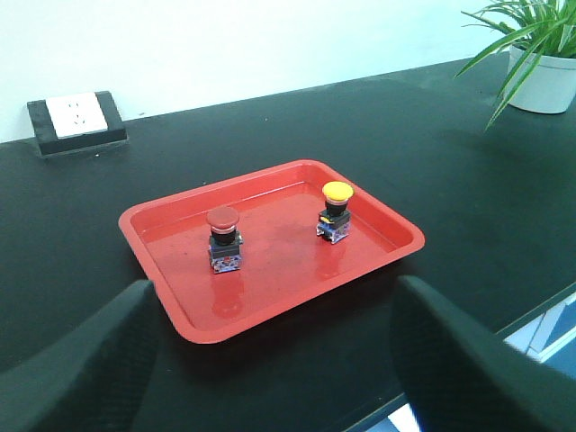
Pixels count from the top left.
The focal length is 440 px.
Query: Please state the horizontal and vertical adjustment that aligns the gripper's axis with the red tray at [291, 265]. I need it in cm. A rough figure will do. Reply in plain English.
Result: To center the red tray at [291, 265] on the tool axis, the gripper moves 2 cm to the right and 21 cm down.
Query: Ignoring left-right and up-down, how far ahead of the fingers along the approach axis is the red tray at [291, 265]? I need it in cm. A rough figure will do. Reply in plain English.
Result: For the fingertips to be even with the red tray at [291, 265], the arm must advance 38 cm.
